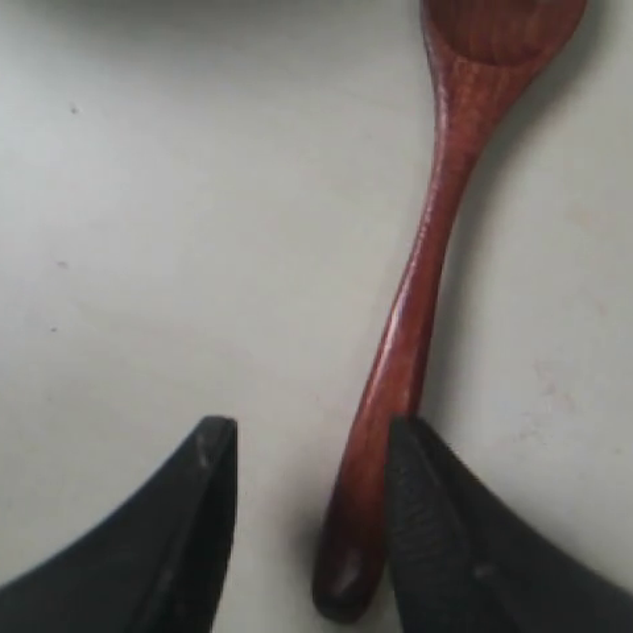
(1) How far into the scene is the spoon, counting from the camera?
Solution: The depth is 15.6 cm.
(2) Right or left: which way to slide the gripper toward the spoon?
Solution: Easy: right.
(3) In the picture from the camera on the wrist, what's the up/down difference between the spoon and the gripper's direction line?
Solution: Looks like 7.2 cm up.
